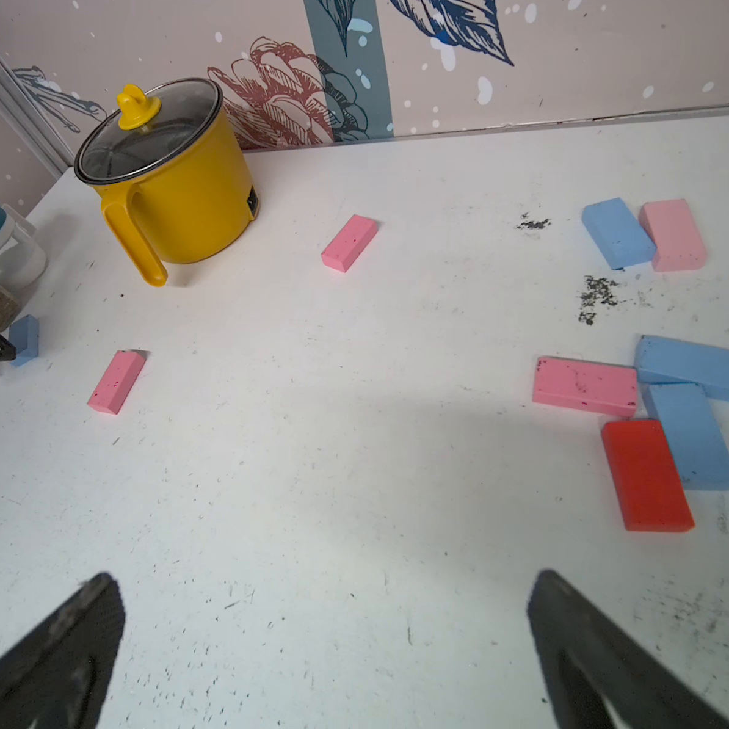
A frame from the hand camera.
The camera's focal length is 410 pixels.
Moving straight along its axis, the tool tip reaches the level of the red block at (x=648, y=483) after 12.7 cm.
The distance from the fingertips to the pink block at (x=574, y=384) is 25.8 cm.
The photo places the blue block at (x=676, y=404) at a depth of 26.1 cm.
The side offset from the fingertips to the red block at (x=648, y=483) works out to 19.0 cm right.
The blue block at (x=676, y=404) lies to the gripper's right.
